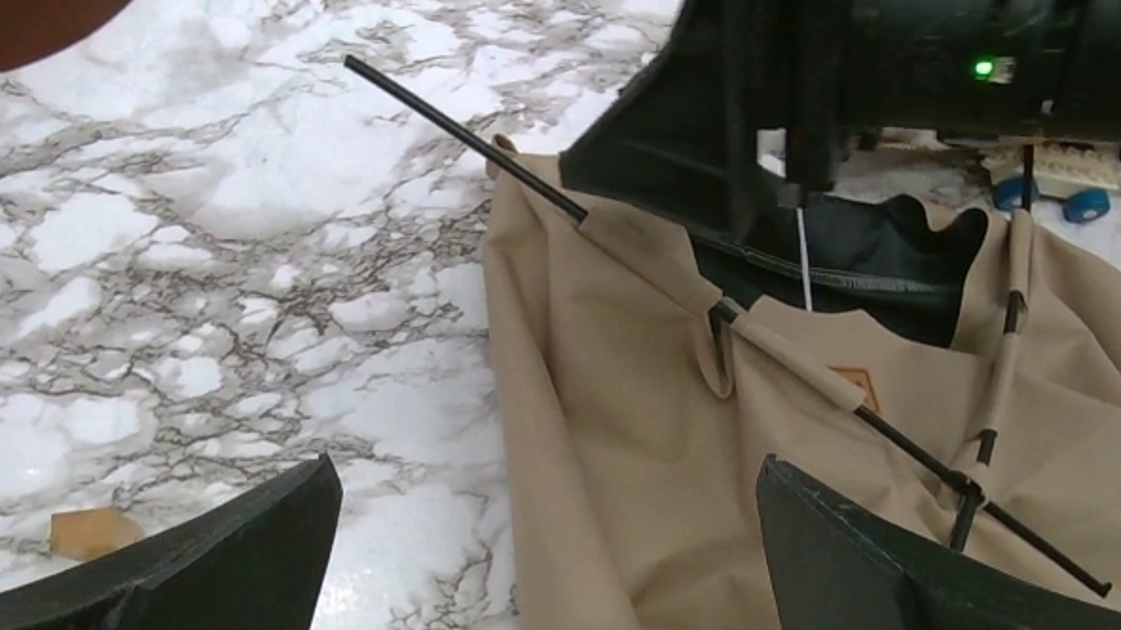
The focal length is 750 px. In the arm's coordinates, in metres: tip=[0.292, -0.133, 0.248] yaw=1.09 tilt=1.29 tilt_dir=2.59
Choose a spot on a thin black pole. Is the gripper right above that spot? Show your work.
Thin black pole: pixel (494, 154)
Going straight down, the gripper lands at: (450, 611)
Error right in the picture ≈ 0.000 m
Error up in the picture ≈ 0.192 m
Picture right, in the arm's axes = (cos(yaw), sin(yaw)) = (cos(1.09), sin(1.09)) = (0.462, 0.887)
Picture up, in the arm's axes = (-sin(yaw), cos(yaw)) = (-0.887, 0.462)
Move = error right × picture right + error up × picture up = 0.000 × (0.462, 0.887) + 0.192 × (-0.887, 0.462) = (-0.170, 0.089) m
Goal = tip + move = (0.292, -0.133) + (-0.170, 0.089) = (0.122, -0.044) m
Distance to move = √((-0.170)² + 0.089²) = 0.192 m
Lined up (within 0.02 m)? 0.192 ≥ 0.02, so no
